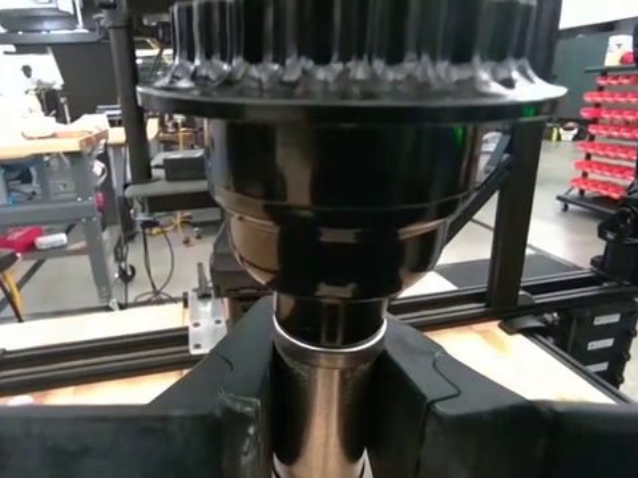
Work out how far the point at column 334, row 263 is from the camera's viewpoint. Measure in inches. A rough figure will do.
around 3 in
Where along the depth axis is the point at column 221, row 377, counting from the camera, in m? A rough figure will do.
around 0.06 m
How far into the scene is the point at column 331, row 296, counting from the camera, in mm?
around 70 mm
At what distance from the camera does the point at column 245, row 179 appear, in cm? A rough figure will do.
around 6 cm
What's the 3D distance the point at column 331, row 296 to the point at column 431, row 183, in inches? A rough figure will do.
around 1 in
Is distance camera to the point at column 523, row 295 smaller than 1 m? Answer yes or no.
yes
